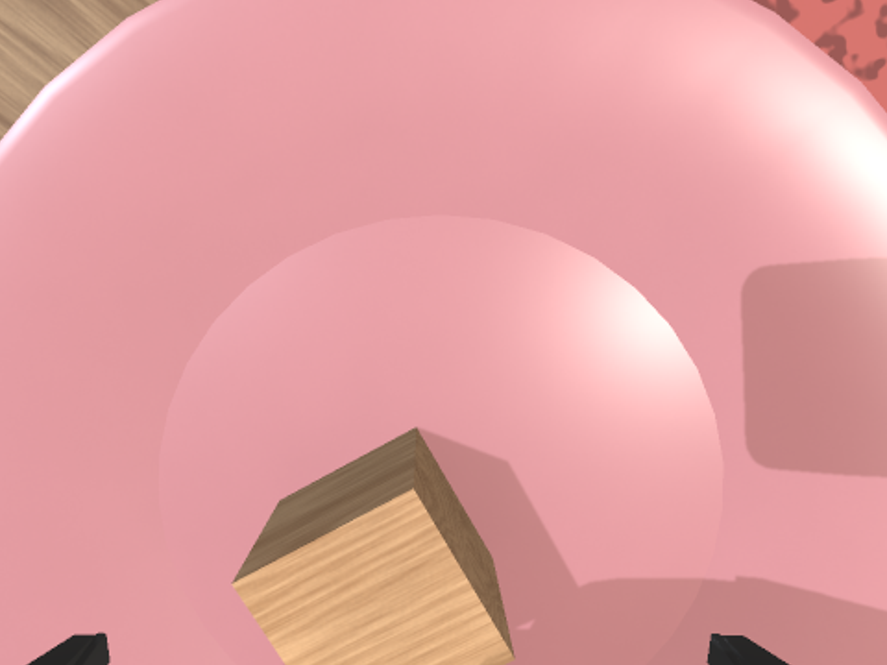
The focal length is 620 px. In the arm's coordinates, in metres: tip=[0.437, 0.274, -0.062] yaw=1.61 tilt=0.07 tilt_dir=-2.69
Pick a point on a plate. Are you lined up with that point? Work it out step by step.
Plate: pixel (490, 281)
Going straight down, the gripper lands at: (408, 640)
Offset right in the picture ≈ 0.017 m
Offset up in the picture ≈ 0.062 m
Picture right, in the arm's axes = (cos(yaw), sin(yaw)) = (cos(1.61), sin(1.61)) = (-0.039, 0.999)
Picture up, in the arm's axes = (-sin(yaw), cos(yaw)) = (-0.999, -0.039)
Move = offset right × picture right + offset up × picture up = 0.017 × (-0.039, 0.999) + 0.062 × (-0.999, -0.039) = (-0.063, 0.015) m
Goal = tip + move = (0.437, 0.274) + (-0.063, 0.015) = (0.374, 0.289) m
Distance to move = √((-0.063)² + 0.015²) = 0.065 m
Lined up (within 0.02 m)? 0.065 ≥ 0.02, so no
